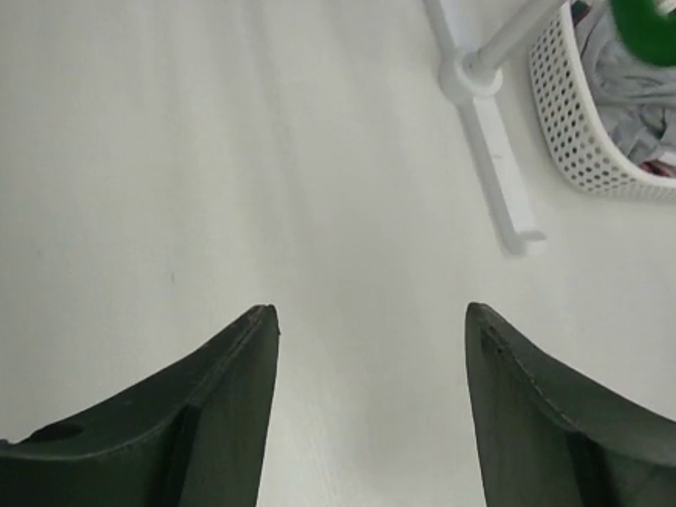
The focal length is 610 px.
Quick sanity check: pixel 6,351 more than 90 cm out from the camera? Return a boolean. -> False
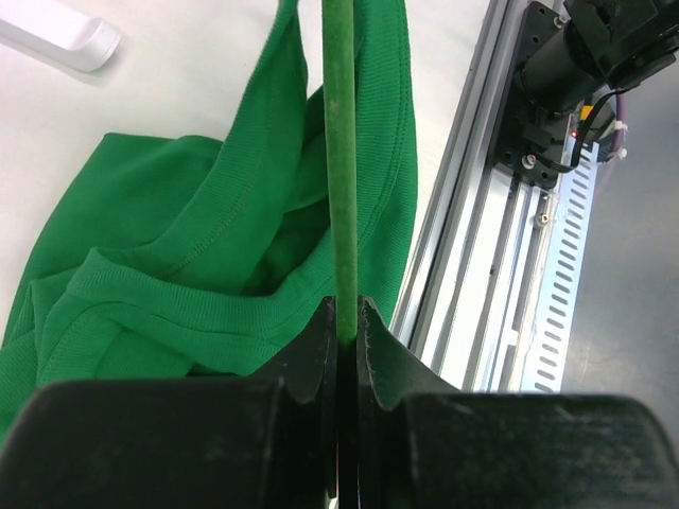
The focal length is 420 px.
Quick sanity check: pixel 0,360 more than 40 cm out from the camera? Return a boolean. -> False
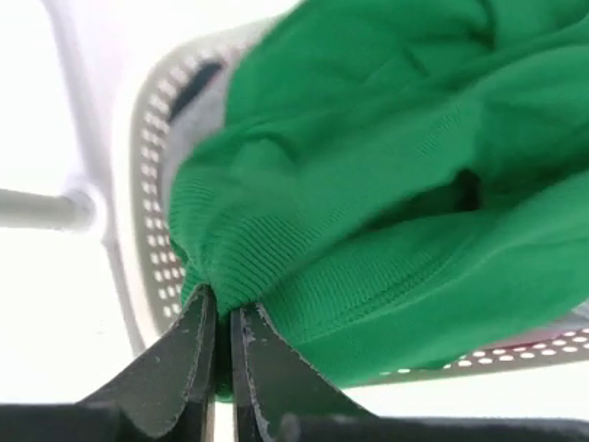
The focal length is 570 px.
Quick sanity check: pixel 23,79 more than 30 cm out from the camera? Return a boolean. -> True
